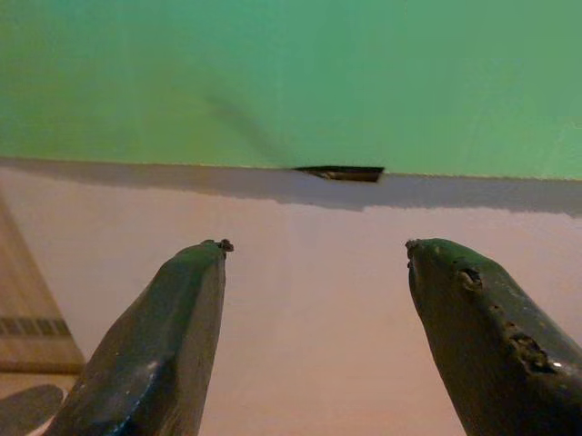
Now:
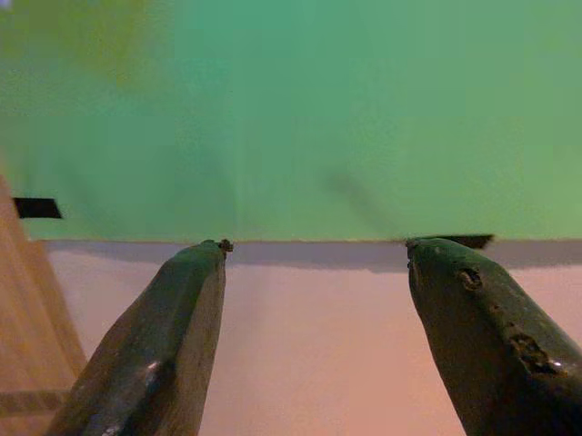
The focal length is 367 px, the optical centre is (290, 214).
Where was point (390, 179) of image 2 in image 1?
[271, 108]
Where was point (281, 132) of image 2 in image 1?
[166, 62]
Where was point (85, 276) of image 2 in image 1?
[31, 194]
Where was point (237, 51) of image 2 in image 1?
out of view
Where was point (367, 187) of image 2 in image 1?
[252, 116]
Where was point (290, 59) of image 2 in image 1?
out of view
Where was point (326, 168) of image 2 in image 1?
[211, 97]
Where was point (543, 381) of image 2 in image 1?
on the gripper
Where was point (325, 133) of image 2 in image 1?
[204, 64]
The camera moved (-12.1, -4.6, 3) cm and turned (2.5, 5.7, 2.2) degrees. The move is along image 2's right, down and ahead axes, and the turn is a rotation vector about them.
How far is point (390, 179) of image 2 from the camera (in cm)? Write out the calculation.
Match in image 1: (271, 108)
Lens distortion: small
Corrected for the turn = (271, 108) rotated by (-2.5, -5.7, -2.2) degrees = (231, 126)
Disparity in x = 231 - 390 = -159 px
Pixels from centre = 231 - 290 = -59 px
Depth = (focal length · move right - pixels from centre · move ahead) / disparity = (367 · (-12.1) - (-59) · 3) / (-159) = (-4440.7 - (-177)) / (-159) = -4263.7 / (-159) = 26.8 cm
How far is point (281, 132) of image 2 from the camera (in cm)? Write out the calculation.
Match in image 1: (166, 62)
Lens distortion: small
Corrected for the turn = (166, 62) rotated by (-2.5, -5.7, -2.2) degrees = (121, 80)
Disparity in x = 121 - 281 = -160 px
Pixels from centre = 121 - 290 = -169 px
Depth = (focal length · move right - pixels from centre · move ahead) / disparity = (367 · (-12.1) - (-169) · 3) / (-160) = (-4440.7 - (-507)) / (-160) = -3933.7 / (-160) = 24.6 cm
